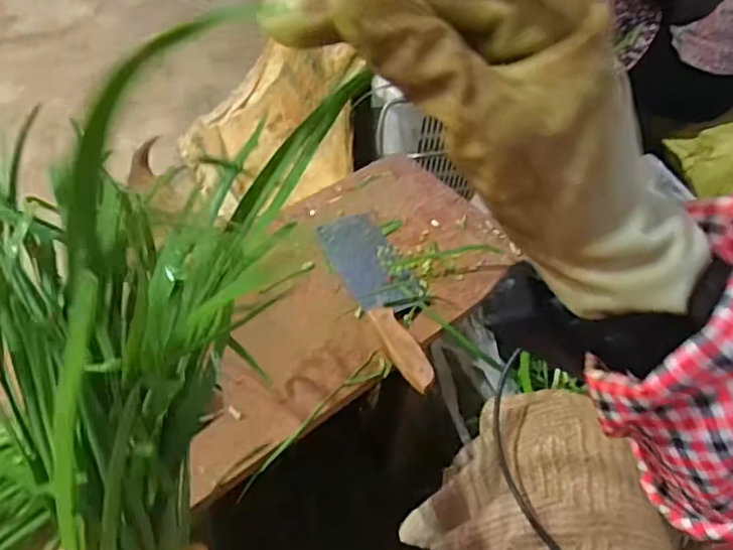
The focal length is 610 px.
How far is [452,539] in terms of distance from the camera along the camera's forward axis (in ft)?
1.787

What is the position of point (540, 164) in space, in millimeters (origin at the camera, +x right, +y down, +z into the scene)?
(53, -33, 186)

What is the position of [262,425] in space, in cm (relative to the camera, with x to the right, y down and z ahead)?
(-10.4, 15.0, 61.2)

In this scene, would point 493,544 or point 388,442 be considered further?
point 388,442

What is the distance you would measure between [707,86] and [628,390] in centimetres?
151.2

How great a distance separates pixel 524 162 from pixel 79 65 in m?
1.898

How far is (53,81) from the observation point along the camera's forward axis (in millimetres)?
1716

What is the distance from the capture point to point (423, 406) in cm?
92.5

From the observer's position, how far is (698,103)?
1509mm

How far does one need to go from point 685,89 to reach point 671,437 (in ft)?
4.805

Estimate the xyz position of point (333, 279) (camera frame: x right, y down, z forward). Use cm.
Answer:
(-4.0, 0.6, 75.1)

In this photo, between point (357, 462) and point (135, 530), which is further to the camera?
point (357, 462)

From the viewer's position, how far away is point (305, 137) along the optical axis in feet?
1.209

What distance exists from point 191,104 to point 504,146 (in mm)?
1637

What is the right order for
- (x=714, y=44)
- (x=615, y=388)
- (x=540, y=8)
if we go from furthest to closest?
(x=714, y=44)
(x=615, y=388)
(x=540, y=8)

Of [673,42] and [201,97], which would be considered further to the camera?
[201,97]

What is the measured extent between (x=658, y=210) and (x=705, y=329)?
0.045 metres

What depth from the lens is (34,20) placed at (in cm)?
196.9

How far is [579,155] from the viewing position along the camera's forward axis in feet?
0.617

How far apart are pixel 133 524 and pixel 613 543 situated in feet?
1.078

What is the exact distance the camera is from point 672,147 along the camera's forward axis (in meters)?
1.600

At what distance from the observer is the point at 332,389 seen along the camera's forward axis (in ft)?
2.131

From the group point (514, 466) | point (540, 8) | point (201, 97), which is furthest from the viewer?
point (201, 97)
